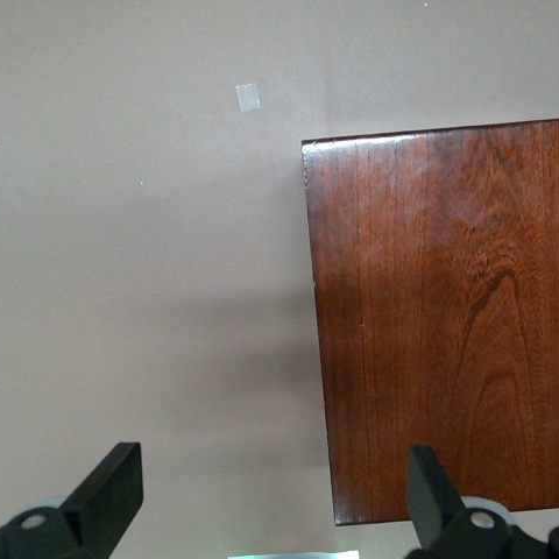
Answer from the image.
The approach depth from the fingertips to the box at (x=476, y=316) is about 0.212m.
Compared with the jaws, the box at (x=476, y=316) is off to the right.
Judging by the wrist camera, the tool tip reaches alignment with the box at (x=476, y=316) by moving up.
